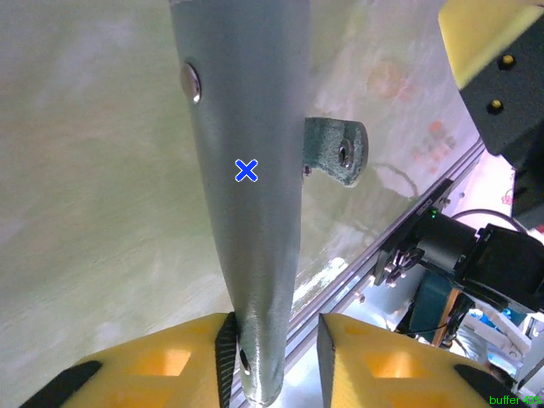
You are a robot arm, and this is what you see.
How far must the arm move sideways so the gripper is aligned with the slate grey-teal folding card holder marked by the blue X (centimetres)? Left: 0.7 cm
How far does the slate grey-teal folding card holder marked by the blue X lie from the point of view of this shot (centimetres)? About 7.3 cm
